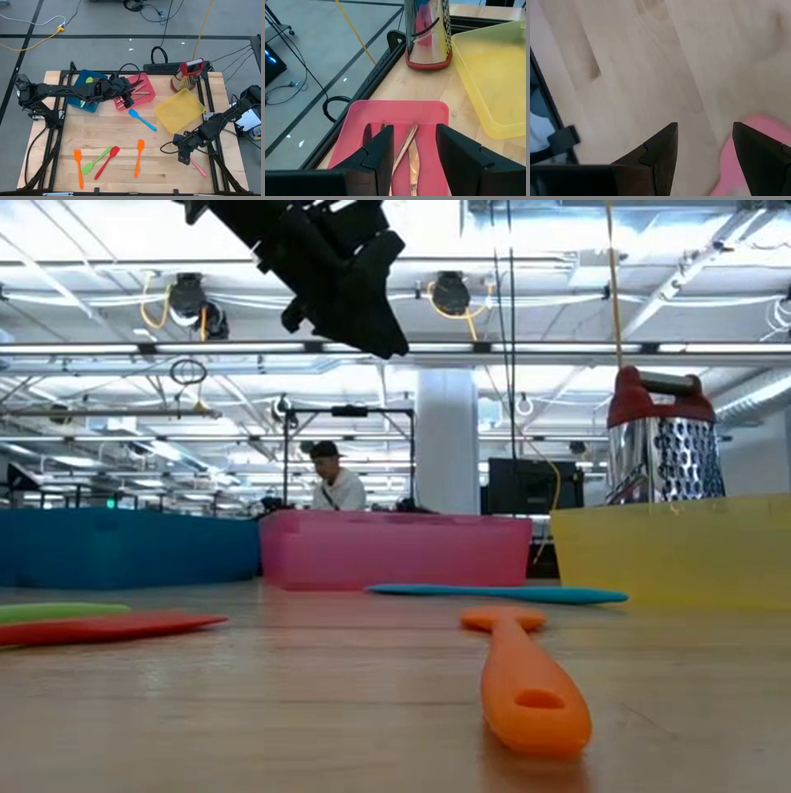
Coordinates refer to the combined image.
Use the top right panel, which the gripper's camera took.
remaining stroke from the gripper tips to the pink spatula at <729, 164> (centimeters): 2.6
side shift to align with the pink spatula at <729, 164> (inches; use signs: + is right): 1.0
